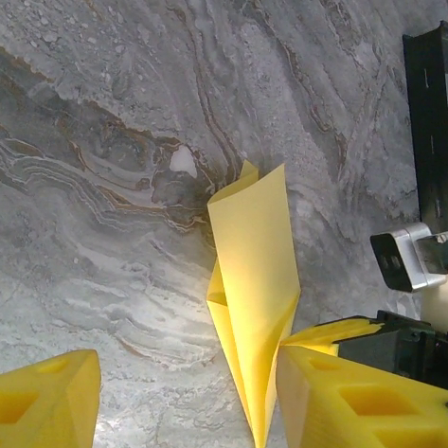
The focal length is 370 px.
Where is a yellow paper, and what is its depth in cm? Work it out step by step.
Location: (255, 286)
Endpoints: (250, 427), (255, 168)
Size in the image = sqrt((255 - 250)^2 + (427 - 168)^2) = 259 px
Physical size: about 18.1 cm
Depth = focal length * physical size / size in the image = 370 * 18.1 / 259 = 25.9 cm
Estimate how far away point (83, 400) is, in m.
0.081
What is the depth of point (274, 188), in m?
0.267
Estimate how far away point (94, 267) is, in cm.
18.9
